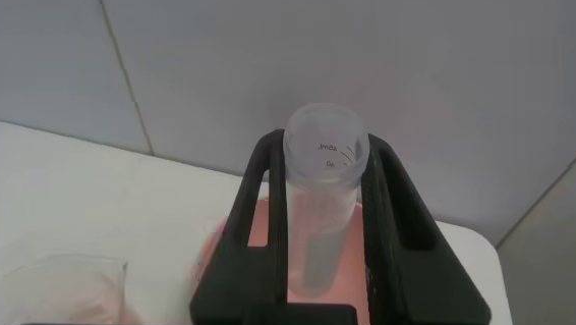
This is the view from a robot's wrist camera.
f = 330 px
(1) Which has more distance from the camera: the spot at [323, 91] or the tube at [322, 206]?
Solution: the spot at [323, 91]
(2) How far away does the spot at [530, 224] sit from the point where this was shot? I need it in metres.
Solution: around 0.312 m
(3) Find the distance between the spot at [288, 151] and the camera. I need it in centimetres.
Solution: around 11.1 cm
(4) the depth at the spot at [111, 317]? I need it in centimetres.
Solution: around 26.4 cm
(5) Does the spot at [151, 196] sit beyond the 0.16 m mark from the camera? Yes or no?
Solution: yes
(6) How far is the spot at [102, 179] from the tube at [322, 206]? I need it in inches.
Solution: around 13.0 in
